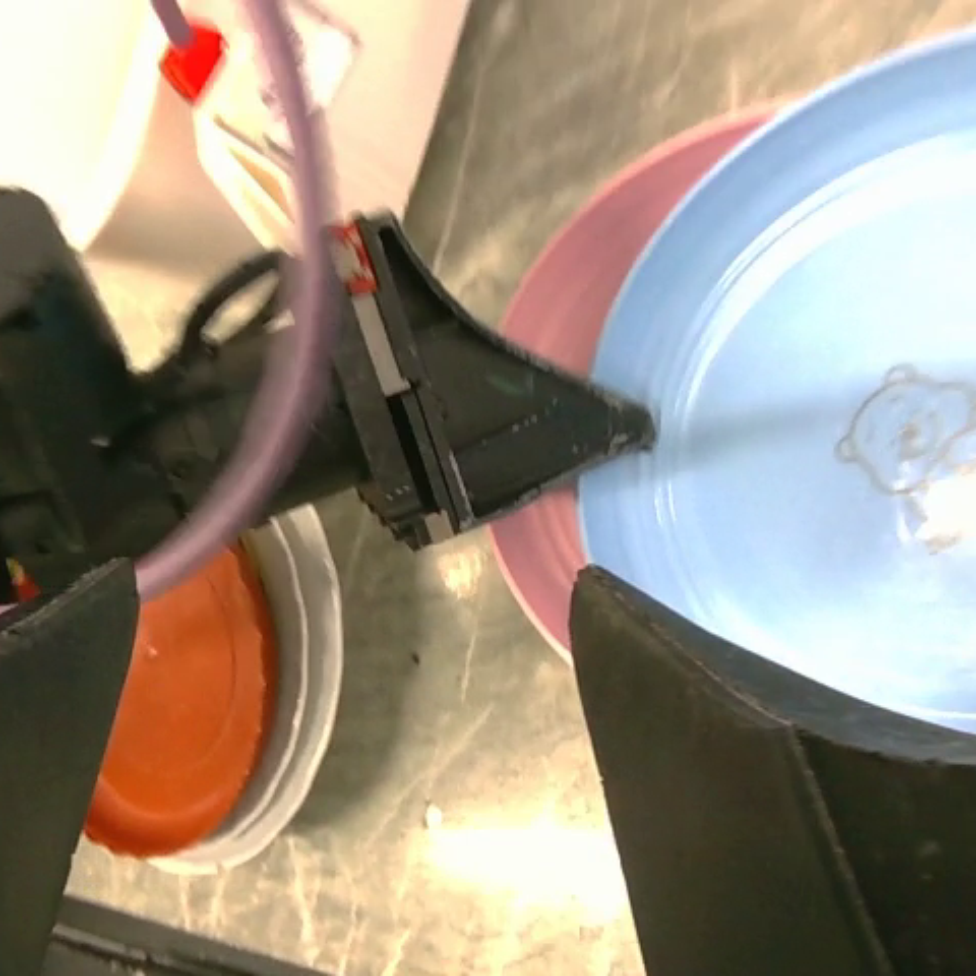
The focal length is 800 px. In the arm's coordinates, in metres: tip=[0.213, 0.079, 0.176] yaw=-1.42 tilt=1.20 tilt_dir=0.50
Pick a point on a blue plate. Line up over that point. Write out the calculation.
Blue plate: pixel (810, 326)
Going straight down, the gripper lands at: (695, 609)
Error right in the picture ~ 0.050 m
Error up in the picture ~ 0.084 m
Picture right, in the arm's axes = (cos(yaw), sin(yaw)) = (cos(-1.42), sin(-1.42)) = (0.150, -0.989)
Picture up, in the arm's axes = (-sin(yaw), cos(yaw)) = (0.989, 0.150)
Move = error right * picture right + error up * picture up = 0.050 * (0.150, -0.989) + 0.084 * (0.989, 0.150) = (0.091, -0.037) m
New position = tip + move = (0.213, 0.079) + (0.091, -0.037) = (0.304, 0.042) m
Length of the move = sqrt(0.091**2 + (-0.037)**2) = 0.098 m
Lined up already (within 0.02 m)? 0.098 >= 0.02, so no
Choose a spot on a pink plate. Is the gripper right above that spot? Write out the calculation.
Pink plate: pixel (566, 295)
Going straight down, the gripper lands at: (695, 609)
Error right in the picture ~ -0.035 m
Error up in the picture ~ 0.123 m
Picture right, in the arm's axes = (cos(yaw), sin(yaw)) = (cos(-1.42), sin(-1.42)) = (0.150, -0.989)
Picture up, in the arm's axes = (-sin(yaw), cos(yaw)) = (0.989, 0.150)
Move = error right * picture right + error up * picture up = -0.035 * (0.150, -0.989) + 0.123 * (0.989, 0.150) = (0.116, 0.053) m
New position = tip + move = (0.213, 0.079) + (0.116, 0.053) = (0.329, 0.132) m
Length of the move = sqrt(0.116**2 + 0.053**2) = 0.128 m
Lined up (within 0.02 m)? 0.128 >= 0.02, so no
